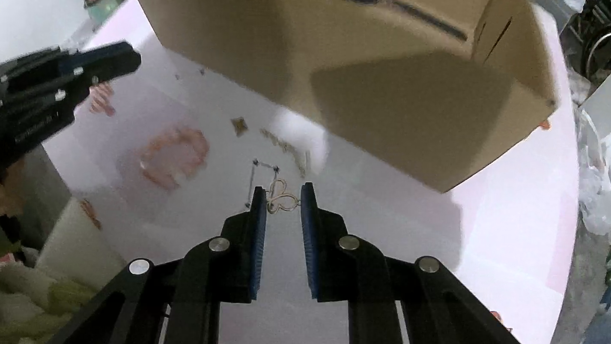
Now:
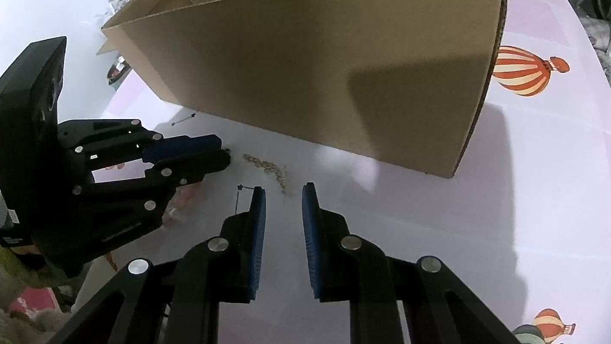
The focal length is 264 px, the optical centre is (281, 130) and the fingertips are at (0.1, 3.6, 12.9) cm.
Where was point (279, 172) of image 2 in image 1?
[287, 150]
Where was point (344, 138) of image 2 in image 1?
[355, 133]
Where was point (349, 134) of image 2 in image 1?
[361, 131]
